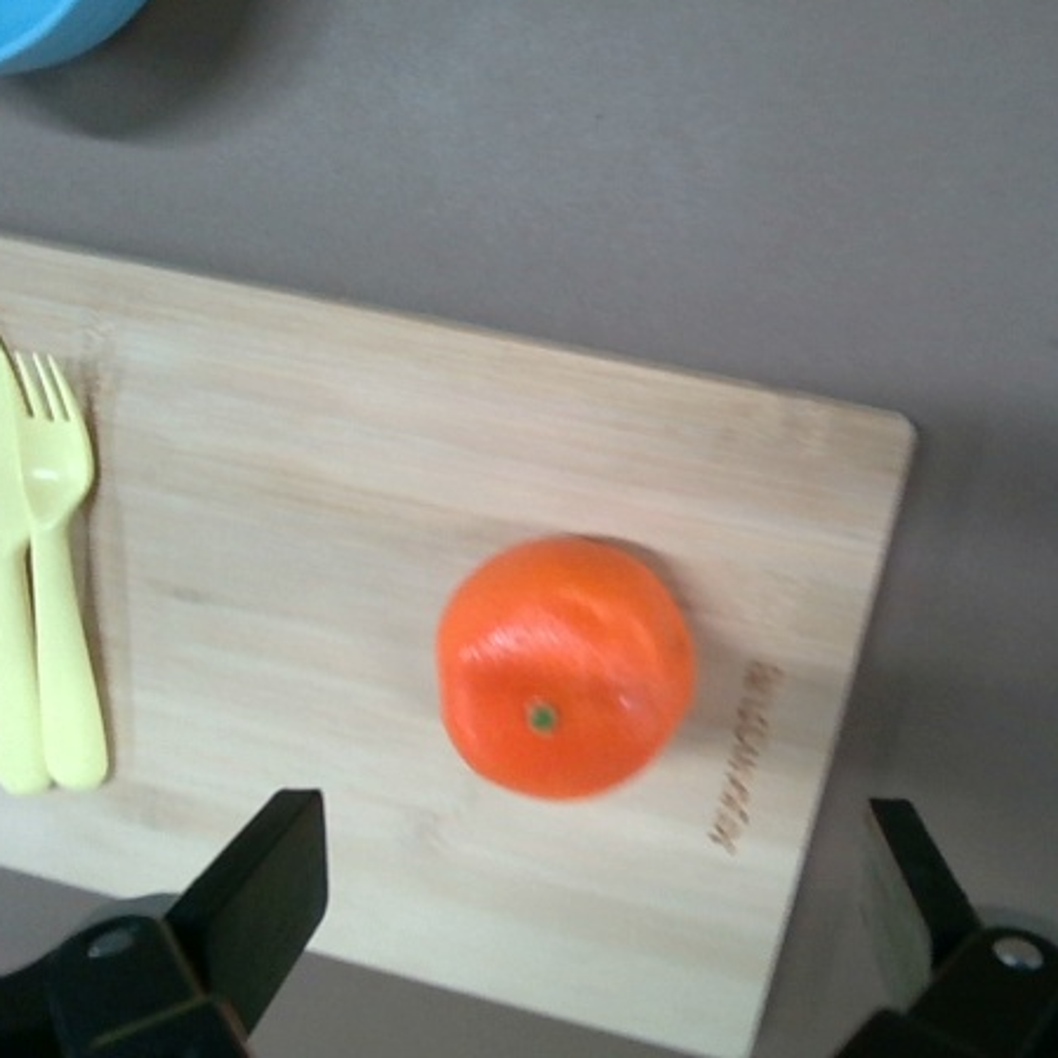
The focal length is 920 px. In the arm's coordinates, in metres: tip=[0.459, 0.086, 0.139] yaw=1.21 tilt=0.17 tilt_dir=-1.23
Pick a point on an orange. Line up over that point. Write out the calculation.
Orange: pixel (564, 644)
Going straight down, the gripper lands at: (653, 674)
Error right in the picture: about -0.023 m
Error up in the picture: about 0.010 m
Picture right, in the arm's axes = (cos(yaw), sin(yaw)) = (cos(1.21), sin(1.21)) = (0.353, 0.936)
Picture up, in the arm's axes = (-sin(yaw), cos(yaw)) = (-0.936, 0.353)
Move = error right * picture right + error up * picture up = -0.023 * (0.353, 0.936) + 0.010 * (-0.936, 0.353) = (-0.017, -0.018) m
New position = tip + move = (0.459, 0.086) + (-0.017, -0.018) = (0.442, 0.068) m
Length of the move = sqrt((-0.017)^2 + (-0.018)^2) = 0.025 m
Already lined up (within 0.02 m)? 0.025 >= 0.02, so no
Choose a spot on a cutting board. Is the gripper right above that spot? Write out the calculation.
Cutting board: pixel (312, 463)
Going straight down, the gripper lands at: (653, 674)
Error right in the picture: about -0.117 m
Error up in the picture: about 0.051 m
Picture right, in the arm's axes = (cos(yaw), sin(yaw)) = (cos(1.21), sin(1.21)) = (0.353, 0.936)
Picture up, in the arm's axes = (-sin(yaw), cos(yaw)) = (-0.936, 0.353)
Move = error right * picture right + error up * picture up = -0.117 * (0.353, 0.936) + 0.051 * (-0.936, 0.353) = (-0.089, -0.092) m
New position = tip + move = (0.459, 0.086) + (-0.089, -0.092) = (0.370, -0.006) m
Length of the move = sqrt((-0.089)^2 + (-0.092)^2) = 0.128 m
Lined up (within 0.02 m)? 0.128 >= 0.02, so no
